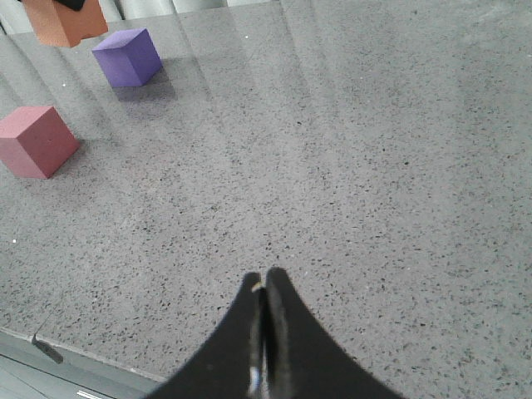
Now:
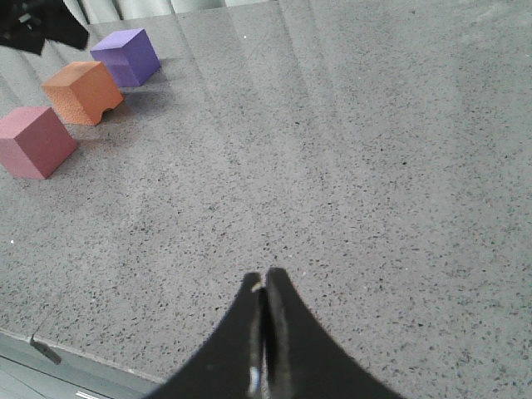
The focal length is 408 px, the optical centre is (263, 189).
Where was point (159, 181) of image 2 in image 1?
[161, 181]
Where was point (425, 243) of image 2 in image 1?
[427, 243]
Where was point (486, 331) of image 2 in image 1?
[489, 331]
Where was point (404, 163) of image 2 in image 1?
[406, 163]
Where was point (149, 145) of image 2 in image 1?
[151, 145]
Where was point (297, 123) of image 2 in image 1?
[299, 123]
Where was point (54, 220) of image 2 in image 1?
[56, 220]
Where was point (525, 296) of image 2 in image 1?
[528, 296]
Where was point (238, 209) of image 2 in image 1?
[241, 209]
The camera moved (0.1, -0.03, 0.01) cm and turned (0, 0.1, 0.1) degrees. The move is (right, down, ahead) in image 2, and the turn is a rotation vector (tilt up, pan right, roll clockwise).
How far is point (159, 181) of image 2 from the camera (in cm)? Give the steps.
Match in image 1: (161, 181)
Lens distortion: small
With the camera's turn undone = (161, 181) rotated by (0, -0.1, -0.1) degrees = (160, 181)
Disparity in x = 160 − 159 = 1 px, too small to triangulate
Depth ≈ 41.1 cm
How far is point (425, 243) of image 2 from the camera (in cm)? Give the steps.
Match in image 1: (427, 243)
Lens distortion: small
With the camera's turn undone = (427, 243) rotated by (0, -0.1, -0.1) degrees = (426, 243)
Disparity in x = 426 − 425 = 1 px, too small to triangulate
Depth ≈ 28.2 cm
